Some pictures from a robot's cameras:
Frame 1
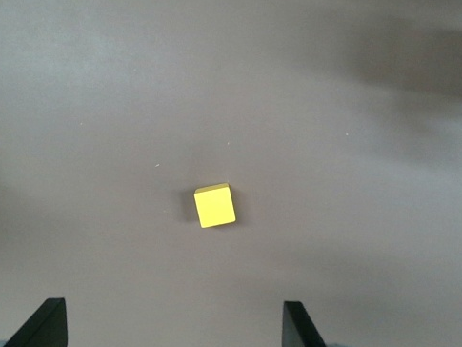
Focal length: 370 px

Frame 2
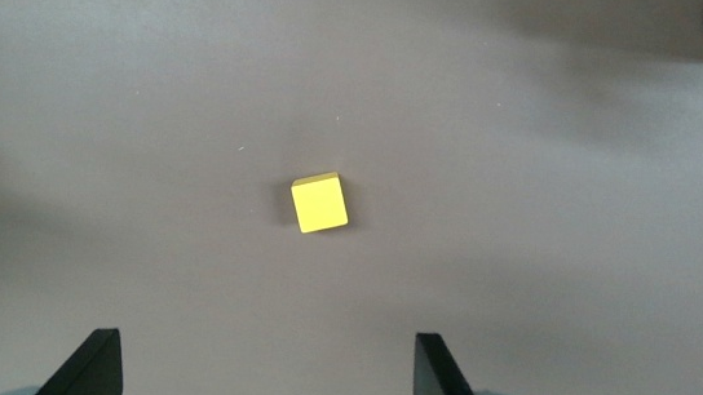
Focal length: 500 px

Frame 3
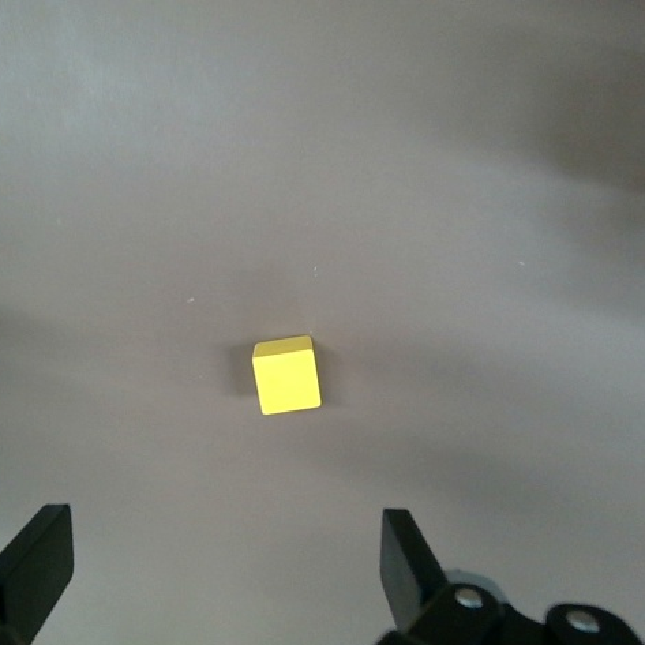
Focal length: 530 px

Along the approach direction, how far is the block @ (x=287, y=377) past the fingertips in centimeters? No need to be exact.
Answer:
26
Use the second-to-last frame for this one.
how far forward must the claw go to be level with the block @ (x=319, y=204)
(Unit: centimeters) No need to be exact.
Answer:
35
